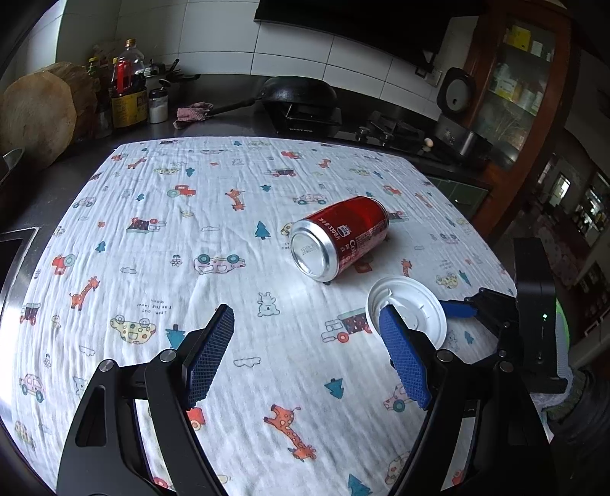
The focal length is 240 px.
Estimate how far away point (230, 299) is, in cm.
20.7
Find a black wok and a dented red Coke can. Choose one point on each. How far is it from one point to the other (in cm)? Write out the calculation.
Black wok: pixel (297, 92), depth ~ 65.5 cm
Dented red Coke can: pixel (339, 237), depth ~ 20.8 cm
Offset across the image ~ 50.2 cm
Depth offset = 65.5 - 20.8 = 44.7 cm
Straight-line distance = sqrt(offset across the image**2 + depth offset**2) = sqrt(50.2**2 + 44.7**2) = 67.2 cm
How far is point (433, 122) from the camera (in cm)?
114.8
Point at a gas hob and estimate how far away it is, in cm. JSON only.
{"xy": [393, 132], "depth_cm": 82.8}
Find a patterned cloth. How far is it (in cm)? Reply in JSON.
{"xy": [191, 237], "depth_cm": 24.9}
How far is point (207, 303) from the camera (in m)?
0.198
